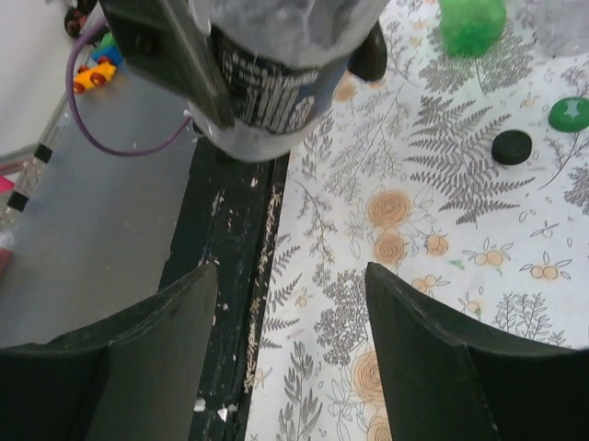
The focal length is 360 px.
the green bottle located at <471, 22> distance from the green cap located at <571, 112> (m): 0.128
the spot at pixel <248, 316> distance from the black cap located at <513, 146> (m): 0.283
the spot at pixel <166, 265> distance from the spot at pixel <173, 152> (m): 0.185
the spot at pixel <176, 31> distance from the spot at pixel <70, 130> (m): 0.742
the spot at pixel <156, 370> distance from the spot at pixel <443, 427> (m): 0.065
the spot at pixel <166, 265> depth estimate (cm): 42.1
